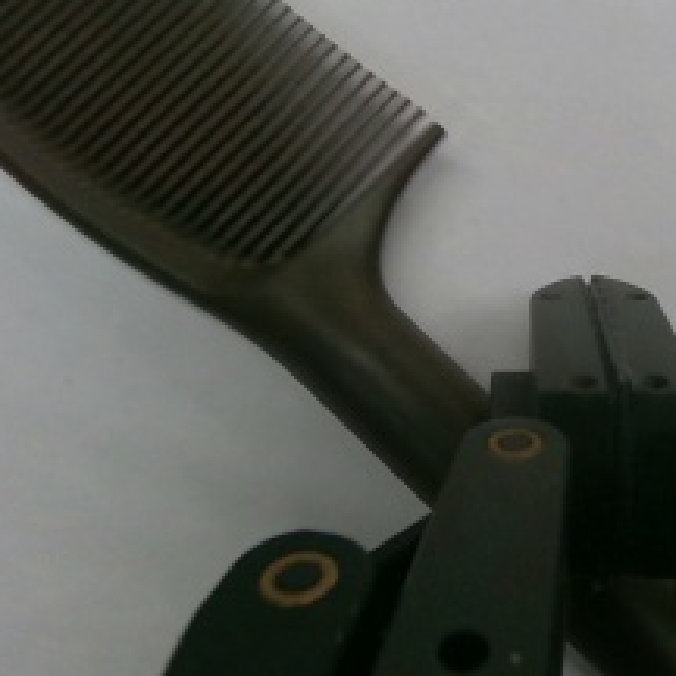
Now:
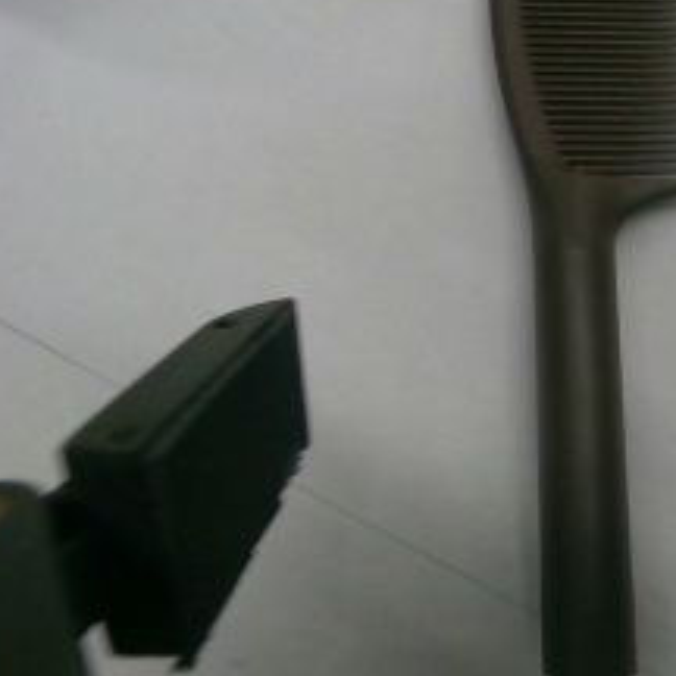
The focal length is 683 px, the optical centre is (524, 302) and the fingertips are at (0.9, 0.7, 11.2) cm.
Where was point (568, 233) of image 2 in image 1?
[339, 334]
